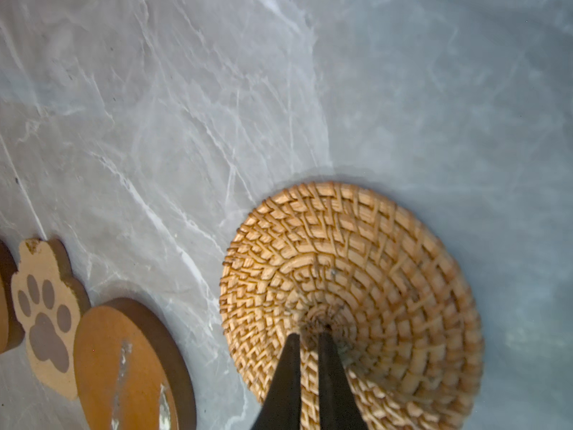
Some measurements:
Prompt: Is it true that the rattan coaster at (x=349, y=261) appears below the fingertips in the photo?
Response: No.

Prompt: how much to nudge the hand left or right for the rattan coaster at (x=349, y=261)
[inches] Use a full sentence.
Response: The lateral move that lines the hand up with the rattan coaster at (x=349, y=261) is 0.6 in to the right.

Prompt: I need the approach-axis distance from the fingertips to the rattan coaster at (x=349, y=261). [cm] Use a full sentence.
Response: The approach-axis offset between the TCP and the rattan coaster at (x=349, y=261) is 0.9 cm.

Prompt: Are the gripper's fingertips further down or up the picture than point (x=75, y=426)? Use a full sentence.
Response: In the picture, the gripper's fingertips appear further up.

